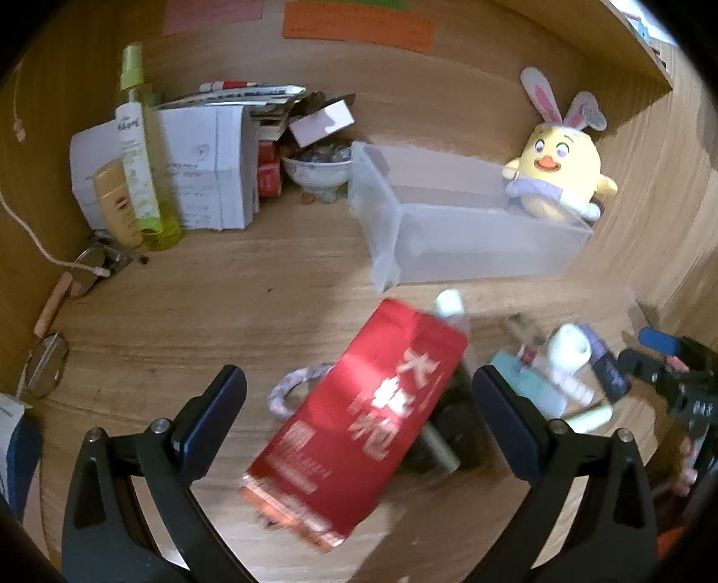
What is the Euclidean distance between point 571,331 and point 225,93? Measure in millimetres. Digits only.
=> 409
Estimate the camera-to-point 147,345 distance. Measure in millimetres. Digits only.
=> 162
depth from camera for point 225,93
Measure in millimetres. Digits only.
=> 214
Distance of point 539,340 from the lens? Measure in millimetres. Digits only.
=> 193
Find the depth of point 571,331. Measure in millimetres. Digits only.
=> 183
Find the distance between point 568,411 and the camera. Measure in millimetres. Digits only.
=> 155
